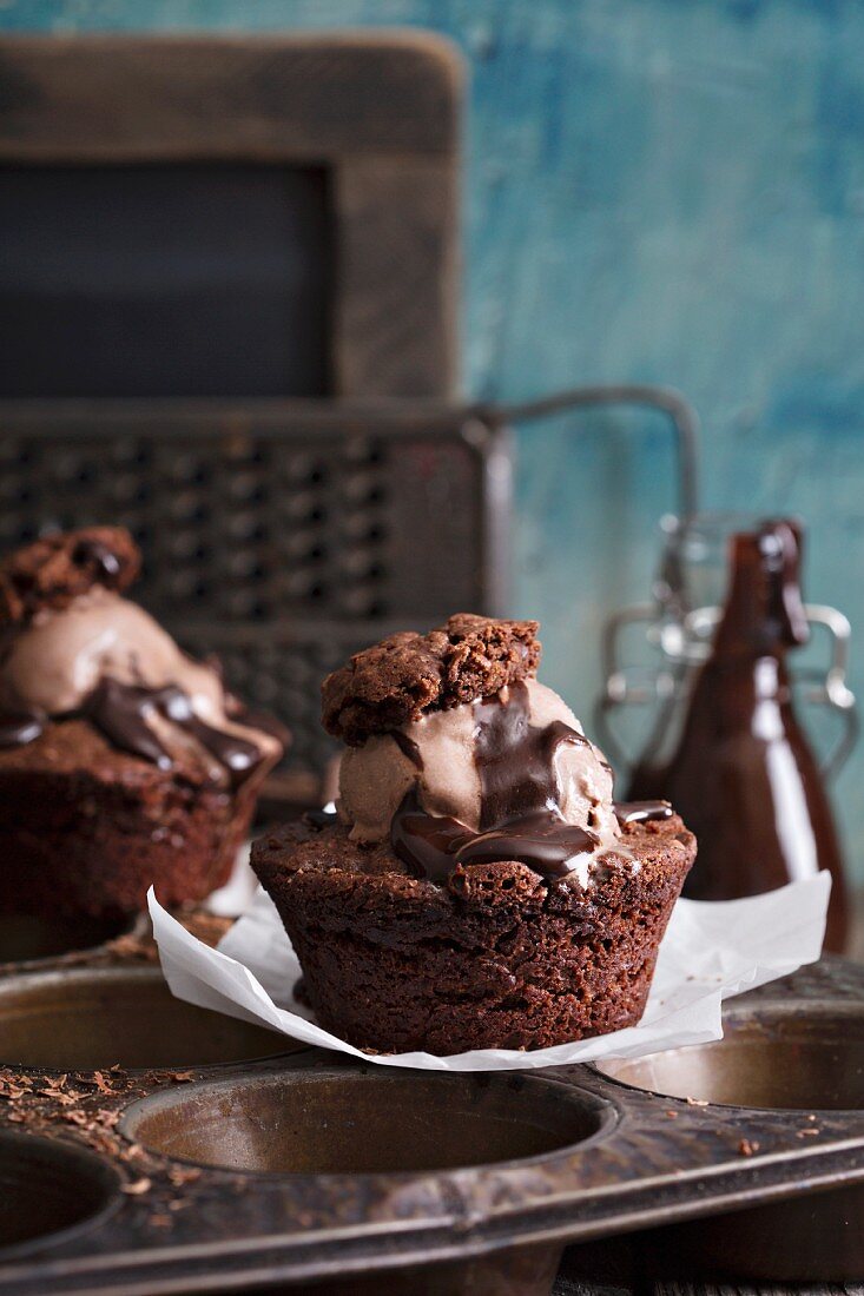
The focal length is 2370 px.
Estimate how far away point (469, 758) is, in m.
0.355
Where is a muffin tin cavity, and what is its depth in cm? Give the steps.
Pixel: (363, 1123)
Edges: (123, 1126), (608, 1115)
Apparent size = sqrt((608 - 123)**2 + (1126 - 1115)**2) = 485 px
Physical size ~ 7.1 cm
Distance from the camera = focal length * physical size / apparent size = 2370 * 7.1 / 485 = 34.7 cm
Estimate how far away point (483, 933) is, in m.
0.350
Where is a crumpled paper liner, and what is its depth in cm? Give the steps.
Pixel: (667, 1018)
Edges: (175, 992), (817, 956)
Apparent size = sqrt((817 - 175)**2 + (992 - 956)**2) = 643 px
Physical size ~ 10.4 cm
Distance from the camera = focal length * physical size / apparent size = 2370 * 10.4 / 643 = 38.3 cm
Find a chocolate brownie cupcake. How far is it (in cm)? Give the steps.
Pixel: (469, 857)
Edges: (408, 635), (525, 1047)
Apparent size = sqrt((525 - 408)**2 + (1047 - 635)**2) = 428 px
Physical size ~ 6.4 cm
Distance from the camera = focal length * physical size / apparent size = 2370 * 6.4 / 428 = 35.4 cm
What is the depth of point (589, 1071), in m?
0.357
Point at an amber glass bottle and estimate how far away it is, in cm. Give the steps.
Pixel: (752, 742)
Edges: (749, 533), (749, 894)
Apparent size = 894 - 533 = 361 px
Physical size ~ 7.2 cm
Distance from the camera = focal length * physical size / apparent size = 2370 * 7.2 / 361 = 47.3 cm
